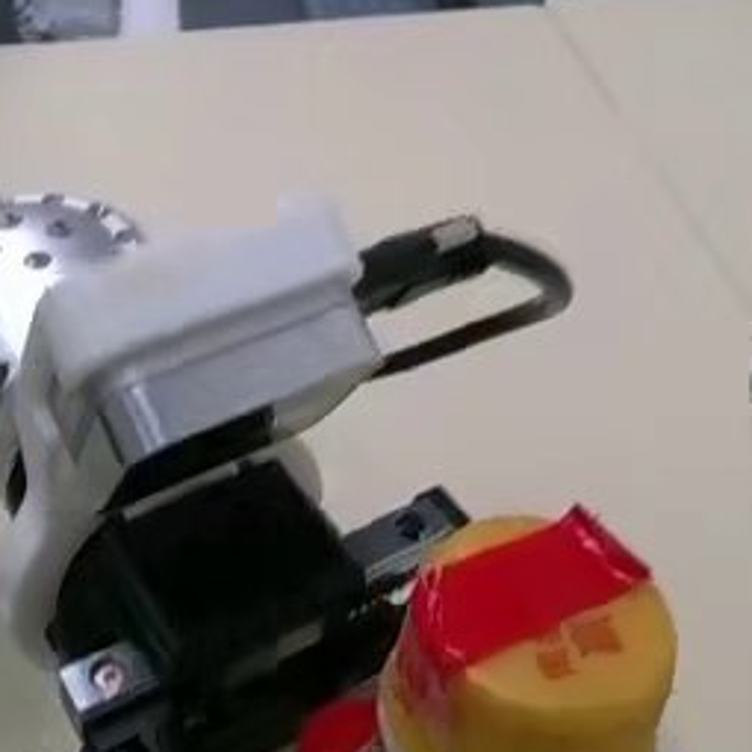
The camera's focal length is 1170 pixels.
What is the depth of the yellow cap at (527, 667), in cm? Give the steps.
Actual span: about 2.8 cm
Endpoints: (403, 640), (665, 698)
Span in the image = sqrt((665 - 403)^2 + (698 - 640)^2) = 268 px
Depth = focal length * actual span / span in the image = 1170 * 2.8 / 268 = 12.2 cm
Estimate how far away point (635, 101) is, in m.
0.579
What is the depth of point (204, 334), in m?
0.159
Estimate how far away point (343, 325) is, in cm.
16.7
